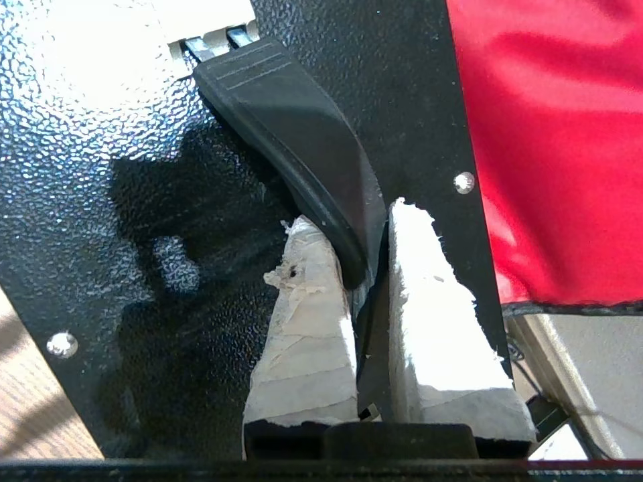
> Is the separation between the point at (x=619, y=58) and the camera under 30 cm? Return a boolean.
True
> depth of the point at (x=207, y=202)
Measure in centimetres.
12.8 cm
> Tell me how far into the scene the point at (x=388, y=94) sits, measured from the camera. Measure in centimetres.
14.1 cm
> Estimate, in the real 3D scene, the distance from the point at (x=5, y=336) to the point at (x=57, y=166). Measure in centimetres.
39.7 cm
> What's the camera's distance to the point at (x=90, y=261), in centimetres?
12.0 cm
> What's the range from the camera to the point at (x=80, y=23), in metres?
0.107 m
